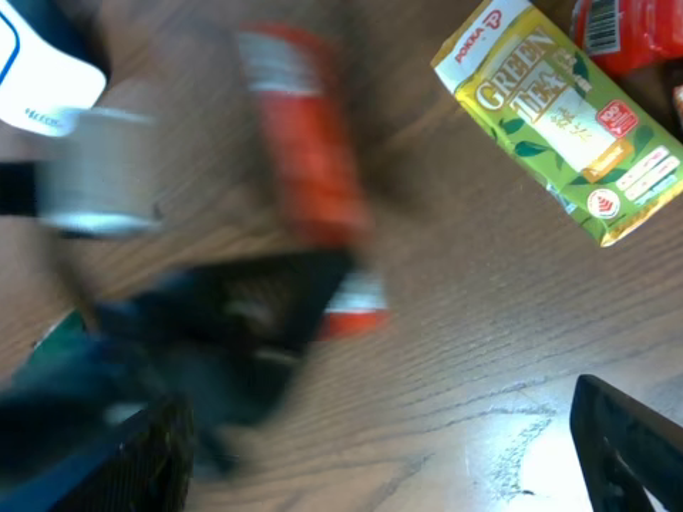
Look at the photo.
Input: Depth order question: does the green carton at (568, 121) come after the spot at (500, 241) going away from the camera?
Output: no
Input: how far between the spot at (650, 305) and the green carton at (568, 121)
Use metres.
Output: roughly 0.106 m
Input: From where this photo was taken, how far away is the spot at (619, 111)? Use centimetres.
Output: roughly 19.8 cm
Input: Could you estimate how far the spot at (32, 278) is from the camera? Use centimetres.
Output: roughly 51.1 cm
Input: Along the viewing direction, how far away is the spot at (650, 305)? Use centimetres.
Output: roughly 23.0 cm
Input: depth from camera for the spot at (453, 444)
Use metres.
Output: roughly 0.288 m
